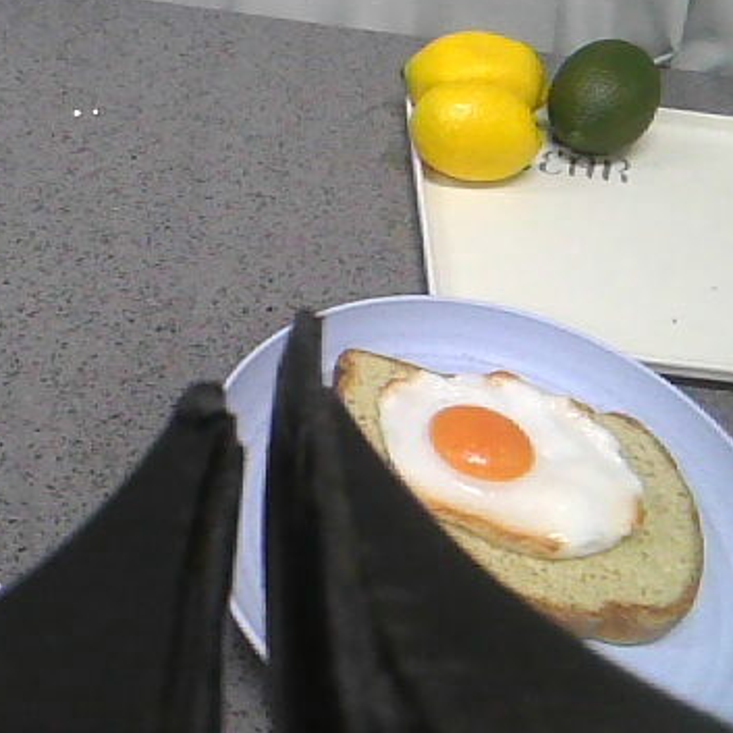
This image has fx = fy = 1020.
### Left or right: which direction should I push the white tray located at (731, 250) to widen its gap from the photo's centre line? Format: JSON
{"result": "right"}

### Suppose the image is mirrored so that its left and right trade places. Is the white tray located at (731, 250) then on the left or right side? Format: JSON
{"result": "left"}

